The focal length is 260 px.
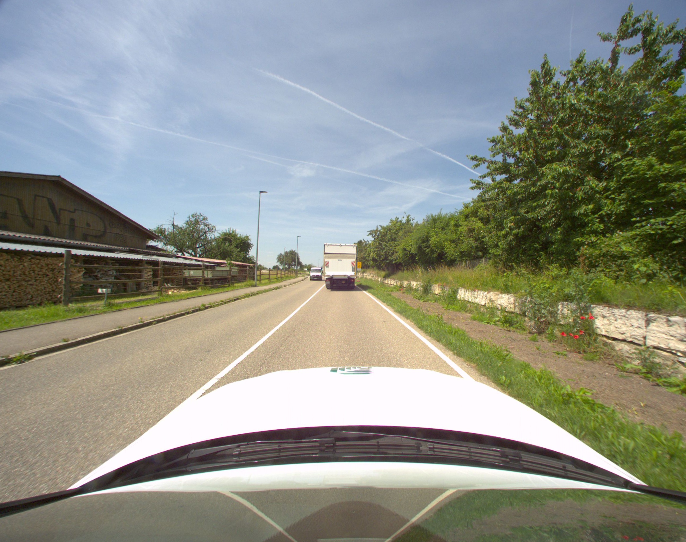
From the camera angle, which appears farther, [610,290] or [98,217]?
[98,217]

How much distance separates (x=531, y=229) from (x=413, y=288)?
909 centimetres

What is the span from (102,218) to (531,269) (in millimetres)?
26784

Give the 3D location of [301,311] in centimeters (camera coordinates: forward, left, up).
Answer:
(995, 180, -159)

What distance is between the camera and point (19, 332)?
5530 millimetres

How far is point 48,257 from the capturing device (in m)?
10.5

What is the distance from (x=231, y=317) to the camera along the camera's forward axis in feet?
28.3

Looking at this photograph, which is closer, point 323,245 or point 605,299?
point 605,299

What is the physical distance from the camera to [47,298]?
1037cm

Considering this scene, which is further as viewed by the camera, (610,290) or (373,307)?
(373,307)

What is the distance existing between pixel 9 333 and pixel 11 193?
14.6m

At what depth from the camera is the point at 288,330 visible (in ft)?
22.1

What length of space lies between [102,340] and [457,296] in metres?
11.3

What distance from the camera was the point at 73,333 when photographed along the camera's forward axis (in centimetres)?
567

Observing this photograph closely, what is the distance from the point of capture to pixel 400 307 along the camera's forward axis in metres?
9.95

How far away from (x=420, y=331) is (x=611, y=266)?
500 centimetres

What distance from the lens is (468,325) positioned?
7.41m

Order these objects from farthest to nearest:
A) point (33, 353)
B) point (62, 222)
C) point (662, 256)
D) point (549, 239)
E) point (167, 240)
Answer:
point (167, 240)
point (62, 222)
point (549, 239)
point (662, 256)
point (33, 353)

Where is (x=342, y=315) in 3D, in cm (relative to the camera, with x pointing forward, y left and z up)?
(886, 20, -158)

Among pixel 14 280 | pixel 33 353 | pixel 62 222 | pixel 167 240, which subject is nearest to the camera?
pixel 33 353

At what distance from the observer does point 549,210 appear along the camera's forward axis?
7761 mm

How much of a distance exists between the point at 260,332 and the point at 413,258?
19449 millimetres

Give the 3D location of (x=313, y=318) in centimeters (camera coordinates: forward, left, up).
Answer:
(841, 112, -158)
